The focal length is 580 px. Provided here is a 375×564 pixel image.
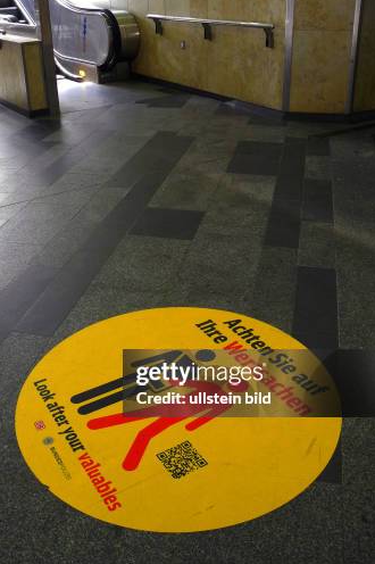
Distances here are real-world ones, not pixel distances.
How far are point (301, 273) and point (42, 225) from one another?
7.05ft

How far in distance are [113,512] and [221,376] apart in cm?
91

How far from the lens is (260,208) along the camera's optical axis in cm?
493

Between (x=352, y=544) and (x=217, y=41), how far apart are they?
296 inches

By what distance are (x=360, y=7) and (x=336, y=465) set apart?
6.00 metres

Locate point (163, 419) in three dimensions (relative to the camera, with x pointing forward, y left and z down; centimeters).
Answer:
(263, 11, 62)

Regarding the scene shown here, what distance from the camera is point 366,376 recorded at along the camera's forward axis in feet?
9.61

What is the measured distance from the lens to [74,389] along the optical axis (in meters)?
2.83

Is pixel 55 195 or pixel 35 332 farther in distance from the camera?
pixel 55 195

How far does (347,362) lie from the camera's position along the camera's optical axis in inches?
120

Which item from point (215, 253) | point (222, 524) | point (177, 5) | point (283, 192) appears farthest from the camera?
point (177, 5)

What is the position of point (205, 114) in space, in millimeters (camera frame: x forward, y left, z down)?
(7891, -242, -2307)

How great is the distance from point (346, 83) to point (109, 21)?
14.2 feet

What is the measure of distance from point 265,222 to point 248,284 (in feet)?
3.54

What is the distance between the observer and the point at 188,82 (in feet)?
29.9

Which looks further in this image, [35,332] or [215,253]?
[215,253]

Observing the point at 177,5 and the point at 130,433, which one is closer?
the point at 130,433

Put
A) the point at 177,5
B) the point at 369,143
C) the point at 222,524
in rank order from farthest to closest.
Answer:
the point at 177,5 → the point at 369,143 → the point at 222,524

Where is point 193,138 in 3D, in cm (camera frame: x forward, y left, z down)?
(687, -7, -172)

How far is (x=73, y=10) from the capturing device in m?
10.1

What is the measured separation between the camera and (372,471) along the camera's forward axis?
7.89 feet

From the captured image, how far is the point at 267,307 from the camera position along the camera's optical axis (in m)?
3.51

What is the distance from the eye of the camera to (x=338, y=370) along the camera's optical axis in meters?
2.98
